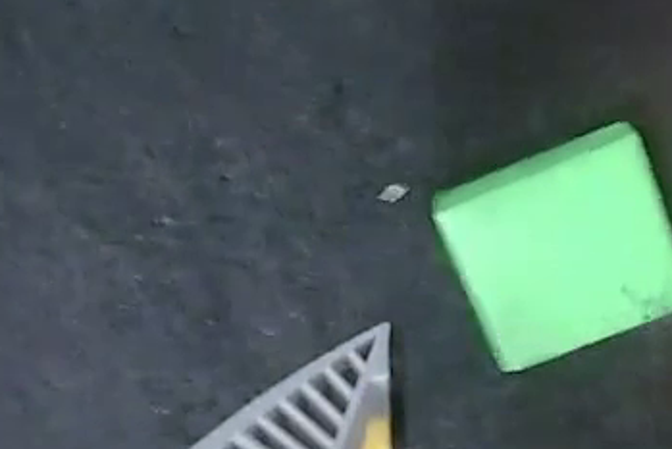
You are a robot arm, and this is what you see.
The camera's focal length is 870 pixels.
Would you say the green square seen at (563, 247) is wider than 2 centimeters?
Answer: Yep.
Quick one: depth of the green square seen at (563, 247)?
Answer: It's 14.7 centimeters away.
